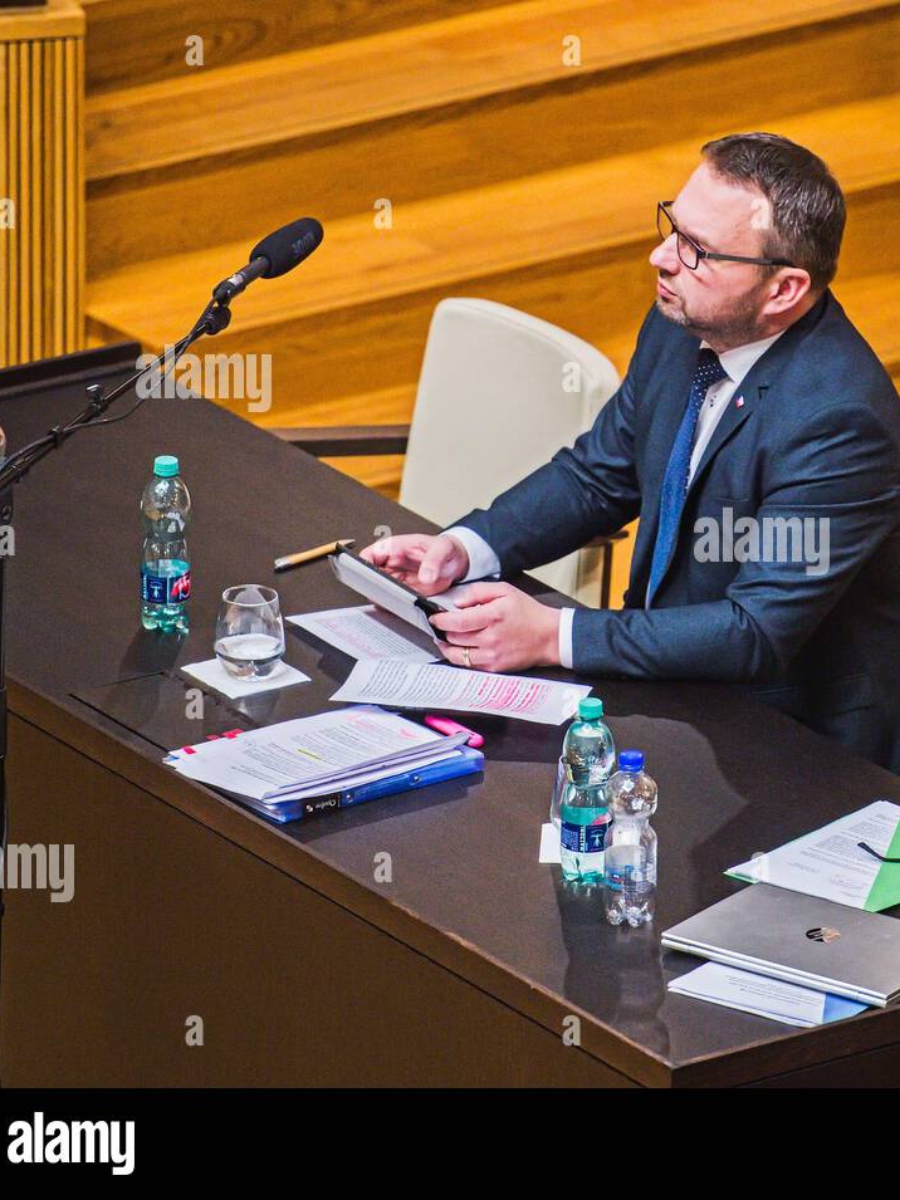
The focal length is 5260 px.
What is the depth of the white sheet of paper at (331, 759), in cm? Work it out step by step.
Edges: (165, 761), (460, 742)
Physical size ≈ 35.1 cm
Size in pixels = √((460 − 165)² + (761 − 742)²) = 296 px
Distance from the camera = focal length × physical size / size in pixels = 5260 × 35.1 / 296 = 623.7 cm
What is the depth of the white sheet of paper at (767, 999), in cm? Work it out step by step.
Edges: (669, 983), (866, 1010)
Physical size ≈ 20.1 cm
Size in pixels = √((866 − 669)² + (1010 − 983)²) = 199 px
Distance from the camera = focal length × physical size / size in pixels = 5260 × 20.1 / 199 = 531.3 cm
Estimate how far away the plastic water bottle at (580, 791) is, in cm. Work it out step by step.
Edges: (589, 697), (577, 885)
Physical size ≈ 21.0 cm
Size in pixels = √((589 − 577)² + (885 − 697)²) = 188 px
Distance from the camera = focal length × physical size / size in pixels = 5260 × 21.0 / 188 = 587.6 cm
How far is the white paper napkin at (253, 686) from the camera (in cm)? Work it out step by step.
Edges: (183, 673), (310, 681)
Physical size ≈ 16.3 cm
Size in pixels = √((310 − 183)² + (681 − 673)²) = 127 px
Distance from the camera = focal length × physical size / size in pixels = 5260 × 16.3 / 127 = 675.1 cm
